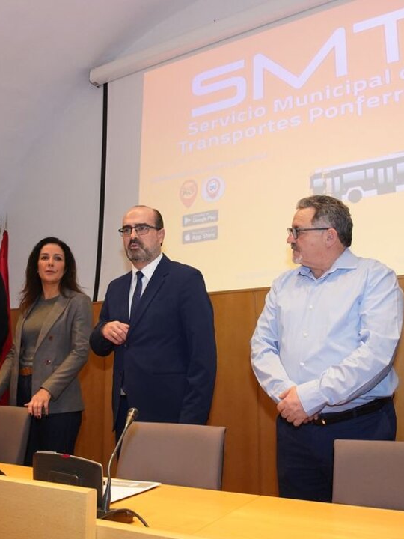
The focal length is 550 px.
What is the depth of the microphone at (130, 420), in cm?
122.2
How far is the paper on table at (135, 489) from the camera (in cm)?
161.0
